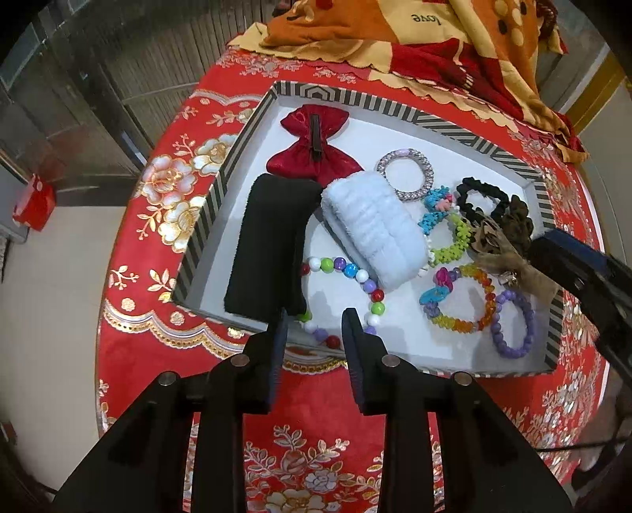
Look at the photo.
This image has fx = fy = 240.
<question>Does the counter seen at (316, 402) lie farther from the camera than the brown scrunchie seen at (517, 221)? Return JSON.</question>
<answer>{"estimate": false}</answer>
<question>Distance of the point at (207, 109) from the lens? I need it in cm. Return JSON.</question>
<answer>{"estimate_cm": 22.8}</answer>
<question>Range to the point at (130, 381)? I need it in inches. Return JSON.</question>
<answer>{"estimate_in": 5.6}</answer>
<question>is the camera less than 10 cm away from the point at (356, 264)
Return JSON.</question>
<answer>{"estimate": false}</answer>
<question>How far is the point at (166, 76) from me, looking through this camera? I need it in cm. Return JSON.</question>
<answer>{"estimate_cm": 52.4}</answer>
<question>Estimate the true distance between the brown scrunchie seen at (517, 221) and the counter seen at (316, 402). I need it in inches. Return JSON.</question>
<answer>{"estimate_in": 9.8}</answer>
